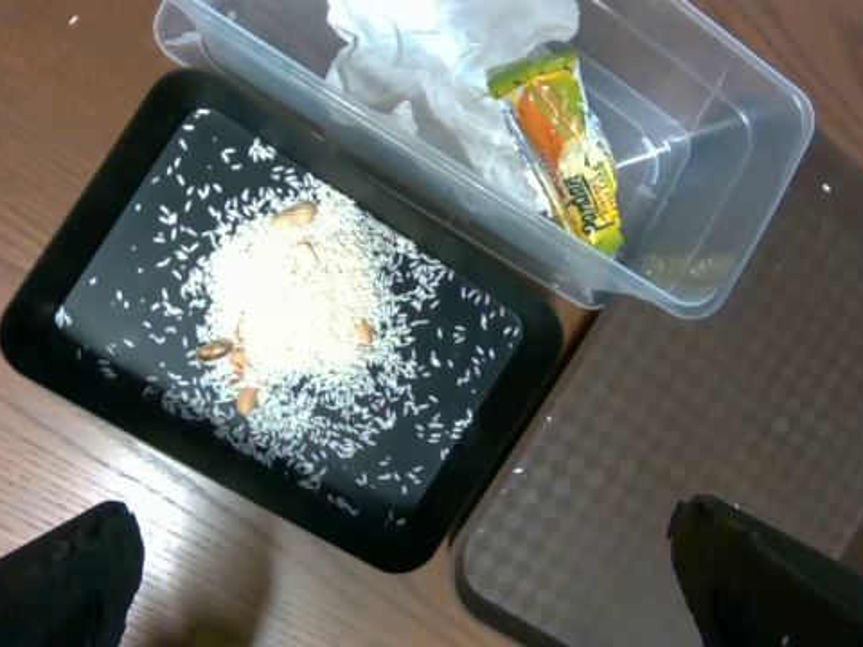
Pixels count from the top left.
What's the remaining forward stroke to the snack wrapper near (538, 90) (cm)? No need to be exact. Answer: 28 cm more.
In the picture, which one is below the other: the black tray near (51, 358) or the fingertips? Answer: The fingertips appear below the black tray near (51, 358) in the picture.
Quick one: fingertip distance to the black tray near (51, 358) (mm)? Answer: That's about 309 mm.
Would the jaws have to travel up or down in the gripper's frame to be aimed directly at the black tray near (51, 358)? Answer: For pointing at the black tray near (51, 358), the required vertical shift in the gripper frame is down.
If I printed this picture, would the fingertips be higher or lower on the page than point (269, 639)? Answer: The fingertips are higher in the picture.
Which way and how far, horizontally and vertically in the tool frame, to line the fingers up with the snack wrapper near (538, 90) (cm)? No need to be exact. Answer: It's 8 cm right and 5 cm up in the gripper's frame.
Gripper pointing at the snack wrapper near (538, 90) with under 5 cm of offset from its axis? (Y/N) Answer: N
